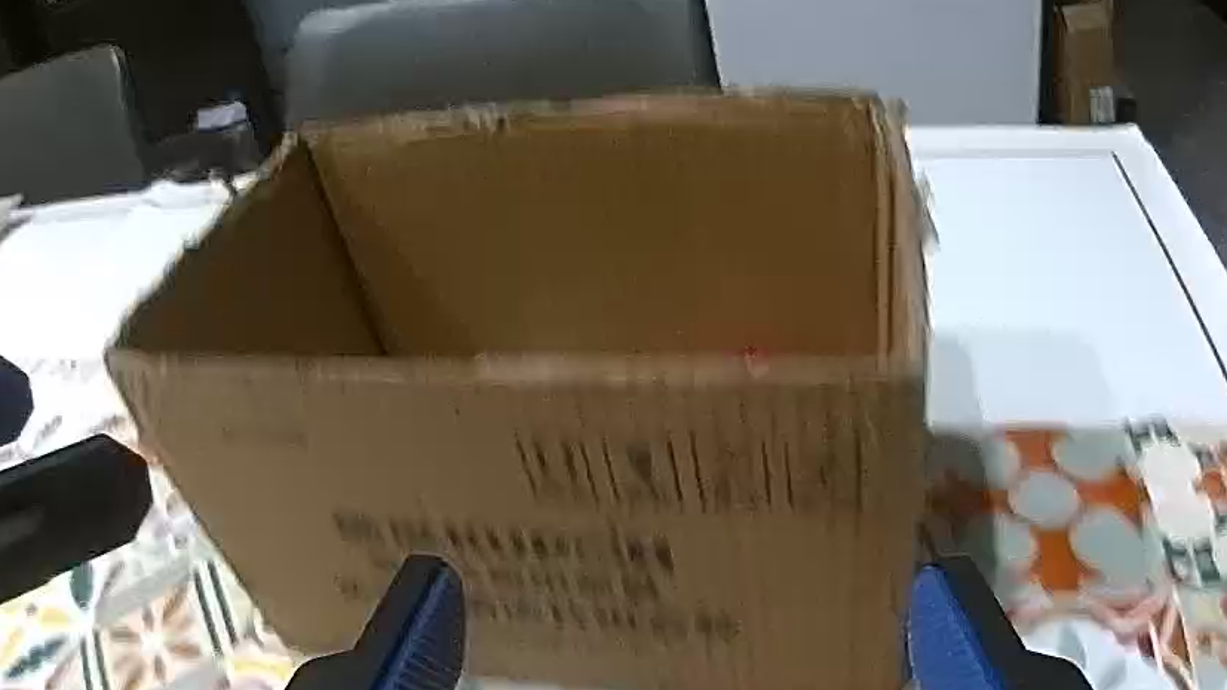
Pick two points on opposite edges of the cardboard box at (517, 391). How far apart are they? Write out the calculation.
Actual size ~ 20.6 cm
Opposite edges: (510, 679), (524, 105)
Size in pixels = sqrt((524 - 510)**2 + (679 - 105)**2) = 574 px
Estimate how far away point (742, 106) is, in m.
0.31
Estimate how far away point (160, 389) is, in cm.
23.2
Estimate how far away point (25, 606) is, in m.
0.35
